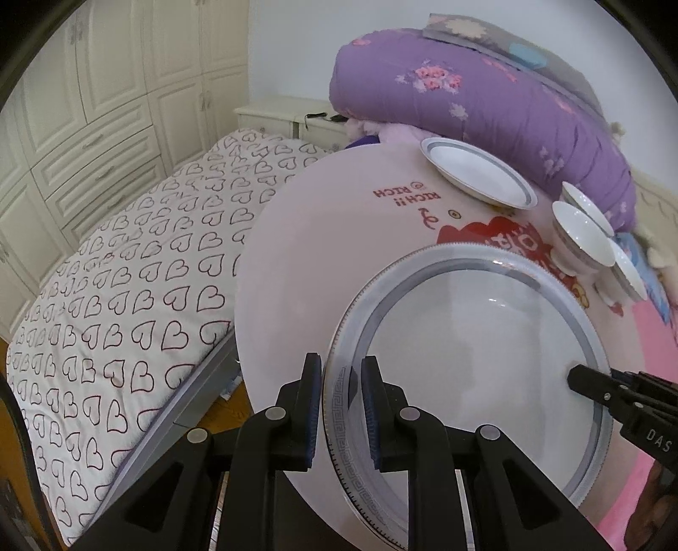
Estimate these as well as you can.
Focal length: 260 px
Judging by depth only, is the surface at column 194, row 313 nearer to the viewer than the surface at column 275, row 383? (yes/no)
no
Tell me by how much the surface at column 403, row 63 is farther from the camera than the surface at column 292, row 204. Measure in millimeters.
around 268 mm
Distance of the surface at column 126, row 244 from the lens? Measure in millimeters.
around 775 mm
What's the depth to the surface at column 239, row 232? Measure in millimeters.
around 871 mm
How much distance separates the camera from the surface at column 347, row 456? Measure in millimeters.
around 92 mm
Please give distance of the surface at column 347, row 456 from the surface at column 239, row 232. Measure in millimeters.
around 893 mm
